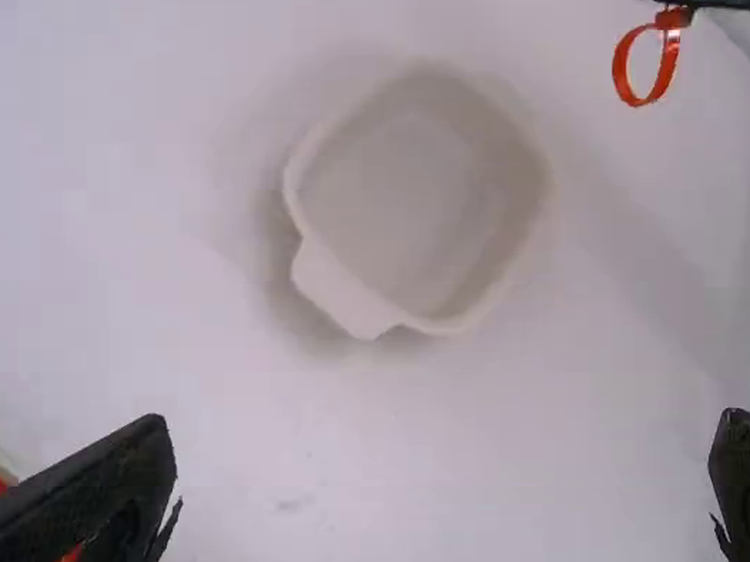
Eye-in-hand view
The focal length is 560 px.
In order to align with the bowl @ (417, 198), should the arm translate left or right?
left
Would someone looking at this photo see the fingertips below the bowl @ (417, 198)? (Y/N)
Y.
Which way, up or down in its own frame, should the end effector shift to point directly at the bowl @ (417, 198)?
Down.
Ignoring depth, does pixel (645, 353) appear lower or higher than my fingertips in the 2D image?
Higher.
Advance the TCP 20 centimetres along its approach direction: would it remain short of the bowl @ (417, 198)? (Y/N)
Y.
